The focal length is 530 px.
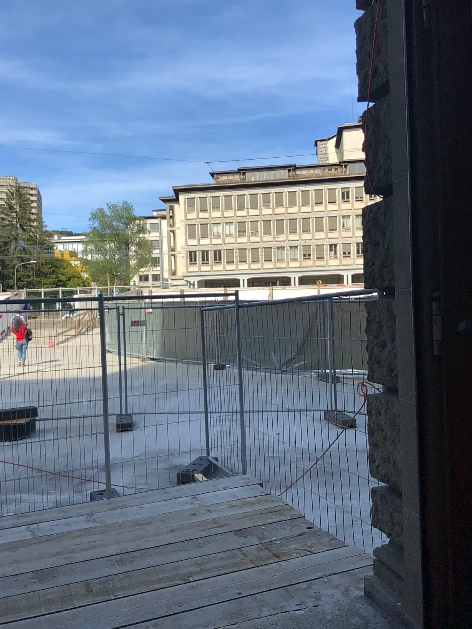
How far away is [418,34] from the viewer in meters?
1.96

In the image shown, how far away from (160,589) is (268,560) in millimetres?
696

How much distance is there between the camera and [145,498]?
4.54 metres

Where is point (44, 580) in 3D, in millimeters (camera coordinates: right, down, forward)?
(-1135, 1620, 3123)

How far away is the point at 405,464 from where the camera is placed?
8.08 feet

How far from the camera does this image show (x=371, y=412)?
2.86 m

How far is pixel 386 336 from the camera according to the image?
2.69m

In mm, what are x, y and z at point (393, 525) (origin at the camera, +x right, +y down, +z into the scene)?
(786, 1083, 2604)

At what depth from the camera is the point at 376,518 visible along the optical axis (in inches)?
113

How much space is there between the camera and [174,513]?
4078 millimetres

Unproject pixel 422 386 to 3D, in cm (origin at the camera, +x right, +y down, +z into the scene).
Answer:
(72, 30, 200)

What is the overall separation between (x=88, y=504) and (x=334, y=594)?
7.83ft

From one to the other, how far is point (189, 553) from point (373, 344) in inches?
72.0

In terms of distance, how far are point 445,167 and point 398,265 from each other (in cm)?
63

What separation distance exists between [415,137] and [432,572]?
64.6 inches

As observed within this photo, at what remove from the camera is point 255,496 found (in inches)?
173

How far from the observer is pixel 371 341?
2.85m
